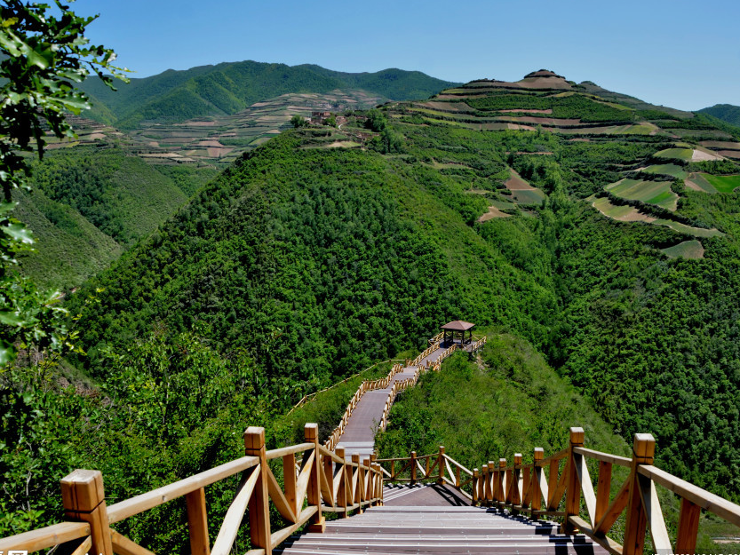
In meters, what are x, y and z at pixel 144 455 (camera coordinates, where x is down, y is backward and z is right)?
(2.83, -7.56, -3.56)

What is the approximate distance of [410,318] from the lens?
36.3 metres

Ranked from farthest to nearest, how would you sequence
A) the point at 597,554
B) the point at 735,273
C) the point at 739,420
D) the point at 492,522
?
the point at 735,273 → the point at 739,420 → the point at 492,522 → the point at 597,554

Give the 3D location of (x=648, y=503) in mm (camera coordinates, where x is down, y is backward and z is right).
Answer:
(1435, -2819, 1765)

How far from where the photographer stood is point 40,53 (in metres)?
2.84

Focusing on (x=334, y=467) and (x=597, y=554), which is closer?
(x=597, y=554)

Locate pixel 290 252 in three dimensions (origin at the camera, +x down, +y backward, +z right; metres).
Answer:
(-2.01, -37.33, -6.33)

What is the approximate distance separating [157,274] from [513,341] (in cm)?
2873

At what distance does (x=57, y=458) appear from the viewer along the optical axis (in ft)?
19.8

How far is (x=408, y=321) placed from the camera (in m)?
36.4

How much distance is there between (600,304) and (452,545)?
136 feet

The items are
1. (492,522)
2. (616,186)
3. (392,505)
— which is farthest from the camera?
(616,186)

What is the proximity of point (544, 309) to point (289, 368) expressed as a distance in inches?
984

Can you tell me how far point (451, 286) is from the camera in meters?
37.6

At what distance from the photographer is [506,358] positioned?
28.8m

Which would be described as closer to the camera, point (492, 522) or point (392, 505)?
point (492, 522)

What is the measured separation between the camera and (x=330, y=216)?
41.4 metres

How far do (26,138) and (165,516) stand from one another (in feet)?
21.0

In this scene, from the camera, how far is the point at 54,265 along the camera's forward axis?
186 ft

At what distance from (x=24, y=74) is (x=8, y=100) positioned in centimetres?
19

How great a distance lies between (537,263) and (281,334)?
2899 cm

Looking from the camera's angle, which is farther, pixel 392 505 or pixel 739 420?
pixel 739 420

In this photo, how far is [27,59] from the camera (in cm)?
282
